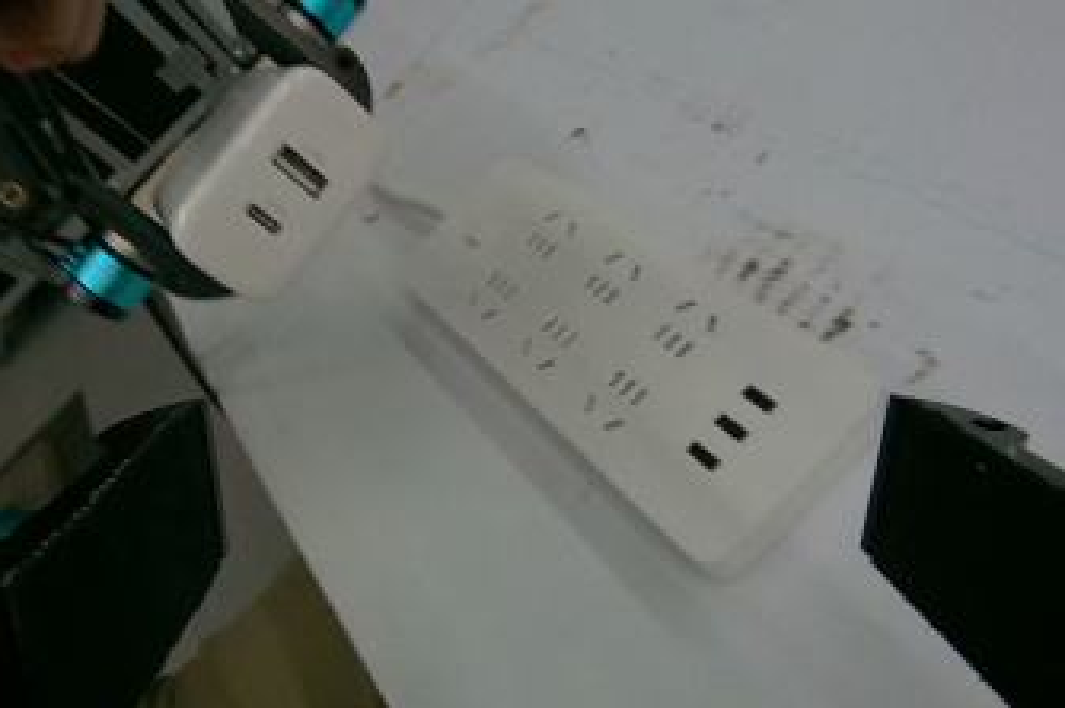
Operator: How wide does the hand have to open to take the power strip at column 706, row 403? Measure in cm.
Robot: 8.6 centimeters.
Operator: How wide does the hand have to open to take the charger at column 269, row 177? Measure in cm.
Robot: 4.7 centimeters.
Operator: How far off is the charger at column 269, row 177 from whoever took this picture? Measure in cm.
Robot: 14.2 centimeters.
